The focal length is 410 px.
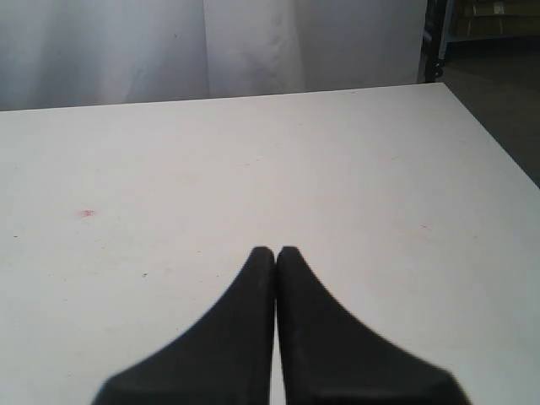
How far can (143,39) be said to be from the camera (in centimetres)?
74.8

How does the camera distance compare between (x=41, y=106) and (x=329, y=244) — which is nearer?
(x=329, y=244)

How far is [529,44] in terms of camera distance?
9.331 ft

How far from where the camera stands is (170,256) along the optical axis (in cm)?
38.5

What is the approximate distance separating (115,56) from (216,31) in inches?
7.73

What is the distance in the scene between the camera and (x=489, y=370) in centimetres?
27.6

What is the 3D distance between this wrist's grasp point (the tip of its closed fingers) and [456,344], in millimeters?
229

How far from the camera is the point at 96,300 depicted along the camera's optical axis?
0.348m

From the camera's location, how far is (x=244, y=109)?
0.638 meters

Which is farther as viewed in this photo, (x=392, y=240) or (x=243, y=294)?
(x=392, y=240)

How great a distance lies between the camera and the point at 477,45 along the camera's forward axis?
9.281ft

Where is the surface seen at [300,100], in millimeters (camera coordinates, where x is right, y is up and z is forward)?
(49, 132, 649)

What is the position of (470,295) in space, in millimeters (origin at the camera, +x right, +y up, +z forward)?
(156, -86, 326)

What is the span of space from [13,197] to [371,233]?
40.0cm

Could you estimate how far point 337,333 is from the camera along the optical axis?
0.235 feet

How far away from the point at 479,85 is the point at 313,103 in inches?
83.05

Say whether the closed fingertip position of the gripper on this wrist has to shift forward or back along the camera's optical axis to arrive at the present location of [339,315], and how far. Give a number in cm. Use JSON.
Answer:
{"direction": "back", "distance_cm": 4.1}

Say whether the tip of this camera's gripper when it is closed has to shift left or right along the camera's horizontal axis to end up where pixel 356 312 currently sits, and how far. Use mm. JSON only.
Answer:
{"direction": "right", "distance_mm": 65}

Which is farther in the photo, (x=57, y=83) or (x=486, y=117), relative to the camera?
(x=486, y=117)

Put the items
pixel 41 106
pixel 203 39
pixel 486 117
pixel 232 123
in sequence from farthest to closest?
pixel 486 117, pixel 41 106, pixel 203 39, pixel 232 123

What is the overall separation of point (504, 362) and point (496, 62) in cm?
282.0

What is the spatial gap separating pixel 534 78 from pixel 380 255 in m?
2.562

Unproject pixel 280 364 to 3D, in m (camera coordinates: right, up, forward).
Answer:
(0.008, -0.123, 0.288)

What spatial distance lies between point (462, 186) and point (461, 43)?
9.041 ft

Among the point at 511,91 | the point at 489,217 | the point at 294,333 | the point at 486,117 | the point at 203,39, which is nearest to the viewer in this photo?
the point at 294,333

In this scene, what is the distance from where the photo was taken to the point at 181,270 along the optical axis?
0.369m

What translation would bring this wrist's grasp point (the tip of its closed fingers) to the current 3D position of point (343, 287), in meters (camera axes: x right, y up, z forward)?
(0.059, -0.050, 0.221)
